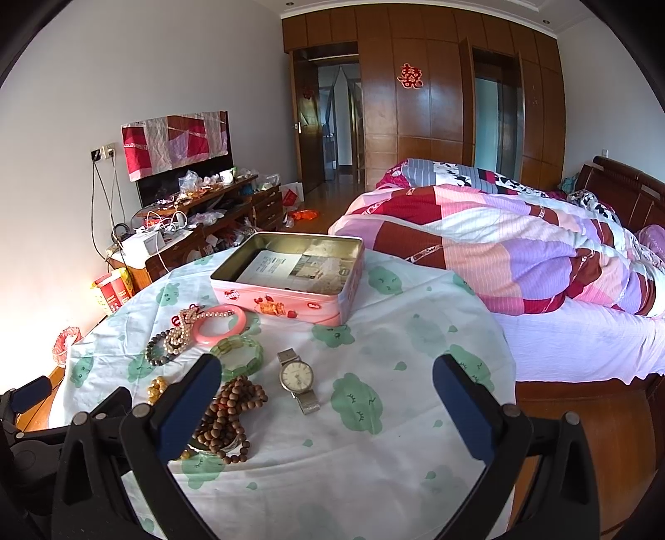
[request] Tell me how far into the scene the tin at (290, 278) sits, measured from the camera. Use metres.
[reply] approx. 0.40 m
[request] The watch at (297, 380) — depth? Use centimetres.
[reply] approx. 23 cm
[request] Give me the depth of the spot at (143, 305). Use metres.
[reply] approx. 0.35 m
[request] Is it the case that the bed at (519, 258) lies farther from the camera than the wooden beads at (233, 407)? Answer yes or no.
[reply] yes
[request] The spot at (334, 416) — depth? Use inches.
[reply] approx. 8 in
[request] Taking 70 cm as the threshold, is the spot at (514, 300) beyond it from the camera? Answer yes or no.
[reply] no
